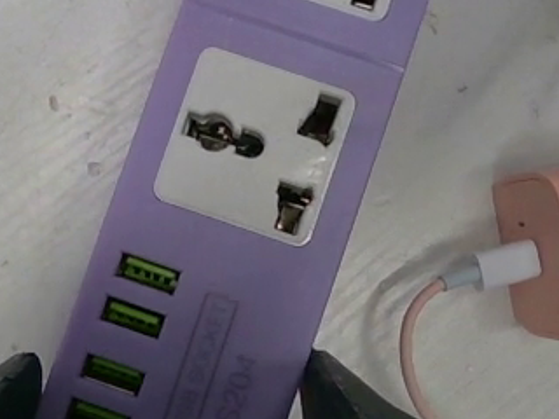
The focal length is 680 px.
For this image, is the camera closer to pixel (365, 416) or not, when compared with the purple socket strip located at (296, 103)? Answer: Yes
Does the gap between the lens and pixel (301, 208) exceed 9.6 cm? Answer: Yes
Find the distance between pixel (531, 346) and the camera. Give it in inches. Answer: Roughly 7.5 in
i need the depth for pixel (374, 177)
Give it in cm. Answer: Roughly 18.2 cm
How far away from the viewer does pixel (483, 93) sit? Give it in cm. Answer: Roughly 19.1 cm
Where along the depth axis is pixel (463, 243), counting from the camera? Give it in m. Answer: Roughly 0.188 m
